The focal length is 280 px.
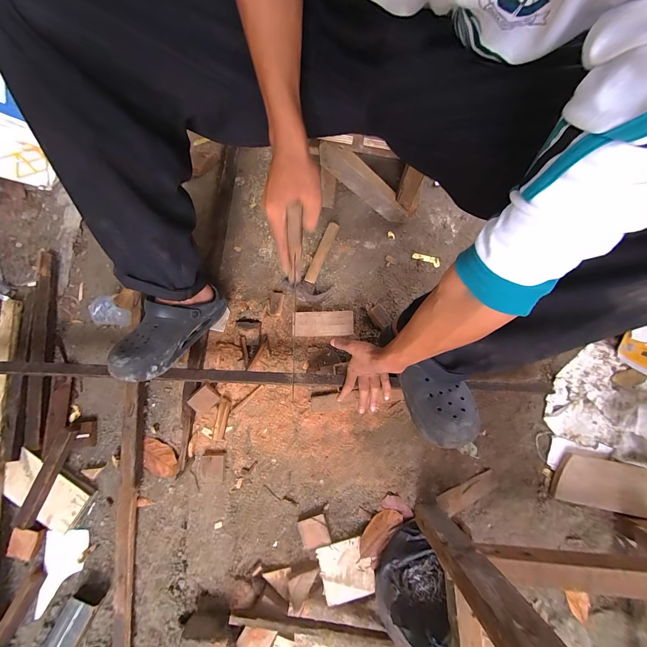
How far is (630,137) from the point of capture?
5.83 inches

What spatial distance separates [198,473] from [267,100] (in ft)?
2.338

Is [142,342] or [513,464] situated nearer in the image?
[142,342]

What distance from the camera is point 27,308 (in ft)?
2.295

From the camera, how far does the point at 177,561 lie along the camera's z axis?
24.80 inches

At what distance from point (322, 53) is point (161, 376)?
59.1 centimetres

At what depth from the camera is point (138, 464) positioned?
626 millimetres

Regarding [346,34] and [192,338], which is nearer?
[346,34]

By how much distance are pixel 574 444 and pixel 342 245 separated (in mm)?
732

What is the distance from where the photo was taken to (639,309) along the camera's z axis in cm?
23.6

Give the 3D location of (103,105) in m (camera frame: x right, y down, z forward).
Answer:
(-0.262, -0.260, 0.331)

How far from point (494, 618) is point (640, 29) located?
543 mm

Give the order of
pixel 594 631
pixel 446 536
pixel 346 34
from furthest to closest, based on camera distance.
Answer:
1. pixel 594 631
2. pixel 446 536
3. pixel 346 34

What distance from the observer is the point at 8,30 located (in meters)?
0.279

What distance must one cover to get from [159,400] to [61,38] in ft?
2.078

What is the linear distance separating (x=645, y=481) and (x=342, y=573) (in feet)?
2.331

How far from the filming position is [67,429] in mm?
634

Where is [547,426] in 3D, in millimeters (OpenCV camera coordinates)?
(529, 242, 656)

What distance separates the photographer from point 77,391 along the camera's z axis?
0.672m

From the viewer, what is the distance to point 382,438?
662mm

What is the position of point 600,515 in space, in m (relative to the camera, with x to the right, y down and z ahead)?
(0.618, 0.430, 0.622)

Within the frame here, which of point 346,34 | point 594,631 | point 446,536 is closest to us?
point 346,34

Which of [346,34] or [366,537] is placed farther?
[366,537]
